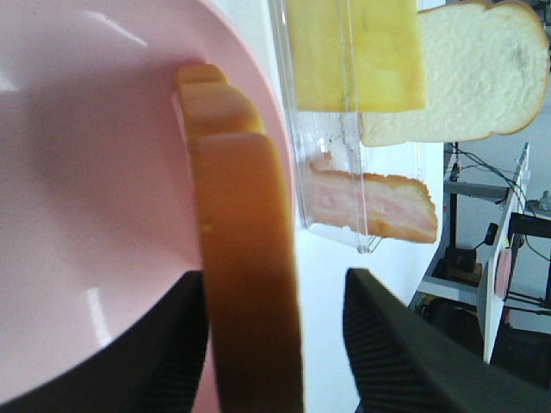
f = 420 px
> What direction, left or right, puts the gripper in line with the plate at pixel (98, 238)?
left
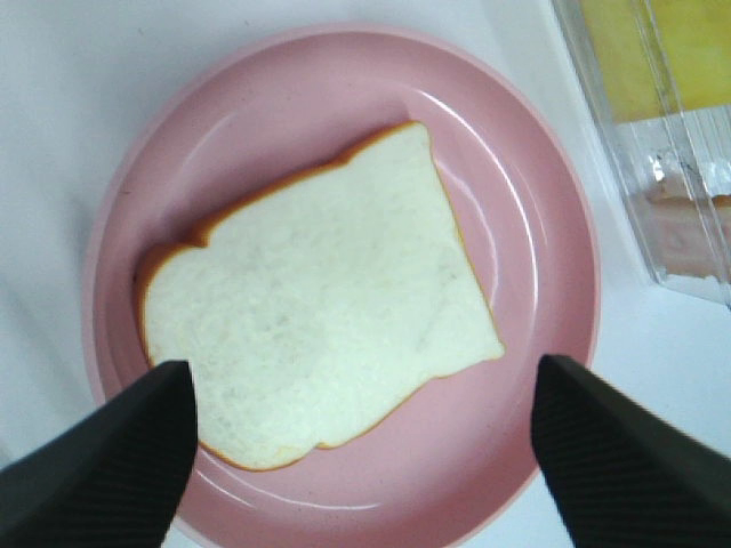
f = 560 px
> What direction, left or right, puts the gripper in line with the pink plate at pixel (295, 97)?
left
